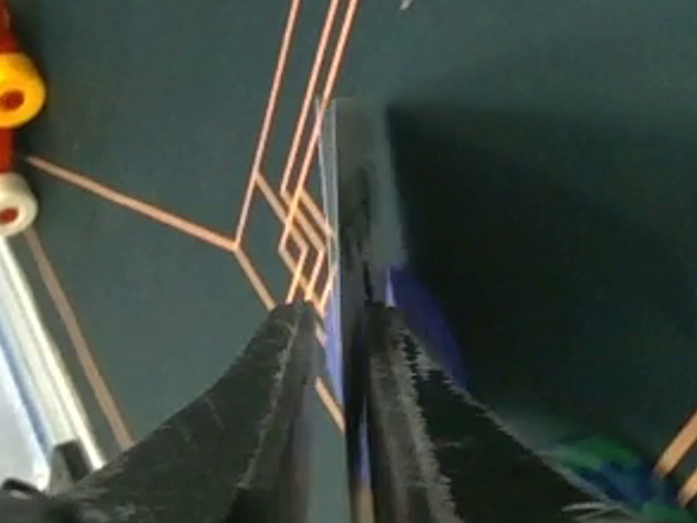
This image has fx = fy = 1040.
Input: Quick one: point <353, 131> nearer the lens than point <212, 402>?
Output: No.
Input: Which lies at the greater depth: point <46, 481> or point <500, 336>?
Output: Point <46, 481>.
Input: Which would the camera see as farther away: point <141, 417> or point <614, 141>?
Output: Point <141, 417>.
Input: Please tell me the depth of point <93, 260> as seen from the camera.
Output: About 39 cm.
